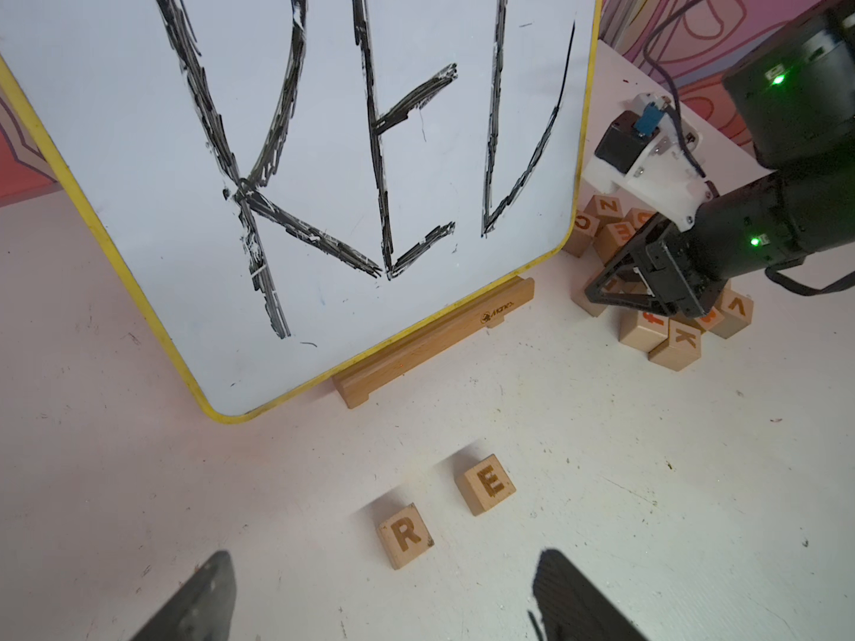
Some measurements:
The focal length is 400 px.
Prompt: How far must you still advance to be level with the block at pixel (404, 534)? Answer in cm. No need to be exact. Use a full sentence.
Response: Projected onto the approach axis, the distance from the fingertips to the block at pixel (404, 534) comes to 13 centimetres.

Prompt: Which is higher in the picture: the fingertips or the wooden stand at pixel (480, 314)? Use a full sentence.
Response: The wooden stand at pixel (480, 314) is higher in the picture.

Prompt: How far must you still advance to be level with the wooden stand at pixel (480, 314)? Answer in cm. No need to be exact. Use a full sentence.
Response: Projected onto the approach axis, the distance from the fingertips to the wooden stand at pixel (480, 314) comes to 26 centimetres.

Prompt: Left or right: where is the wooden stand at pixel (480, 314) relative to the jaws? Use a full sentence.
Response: The wooden stand at pixel (480, 314) is positioned to the gripper's right.

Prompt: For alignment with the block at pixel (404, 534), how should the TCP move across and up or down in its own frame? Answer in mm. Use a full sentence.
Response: The alignment correction needed for the block at pixel (404, 534) in the tool frame is 14 millimetres to the right and 147 millimetres down.

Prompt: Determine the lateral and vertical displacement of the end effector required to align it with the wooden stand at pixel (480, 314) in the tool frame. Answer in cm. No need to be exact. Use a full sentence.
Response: To line the gripper up with the wooden stand at pixel (480, 314) in its own frame, it should move 8 centimetres to the right and 4 centimetres down.

